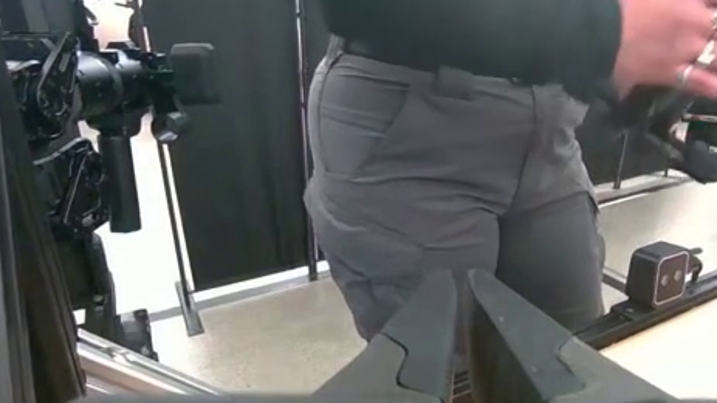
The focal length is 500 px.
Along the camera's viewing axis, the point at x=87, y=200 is 44 centimetres out.
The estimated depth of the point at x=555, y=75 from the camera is 42 centimetres.
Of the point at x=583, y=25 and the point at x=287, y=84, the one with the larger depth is the point at x=287, y=84.
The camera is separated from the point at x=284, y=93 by 154 centimetres.
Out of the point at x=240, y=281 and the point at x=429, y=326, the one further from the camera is the point at x=240, y=281.
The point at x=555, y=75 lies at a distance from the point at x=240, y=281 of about 143 centimetres.
